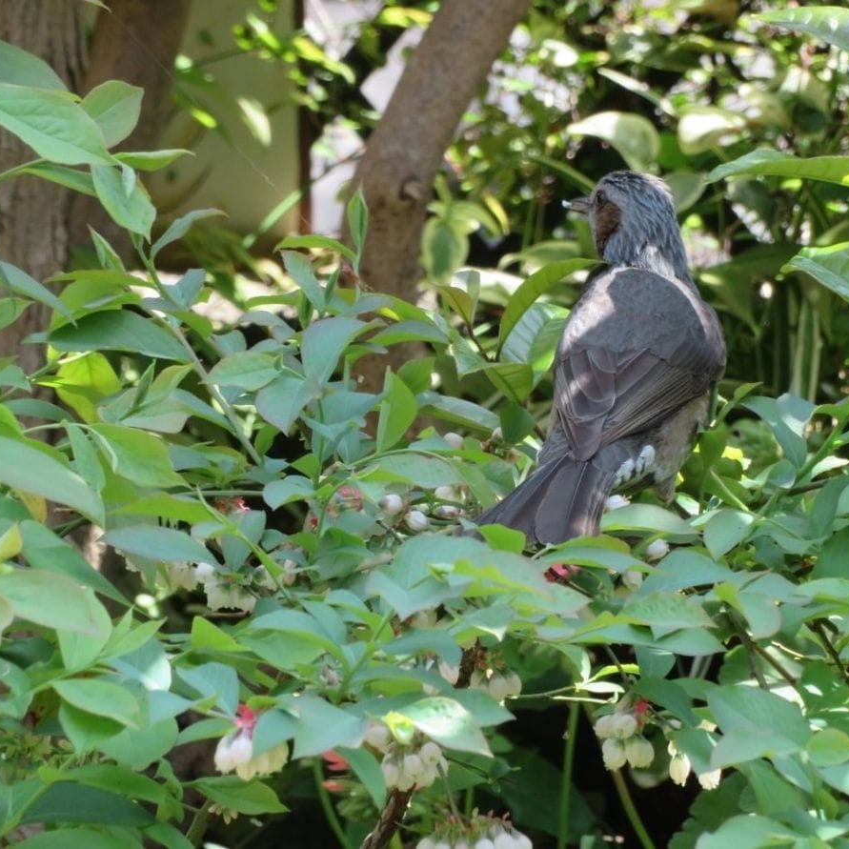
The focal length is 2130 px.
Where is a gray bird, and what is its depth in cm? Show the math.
Pixel: (620, 370)
Edges: (579, 535), (669, 192)
Apparent size = √((669 − 579)² + (535 − 192)²) = 355 px
Physical size ≈ 19.4 cm
Depth = focal length × physical size / apparent size = 2130 × 19.4 / 355 = 116.4 cm
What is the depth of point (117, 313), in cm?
87.3
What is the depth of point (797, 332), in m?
1.52
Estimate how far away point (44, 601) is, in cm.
67.7
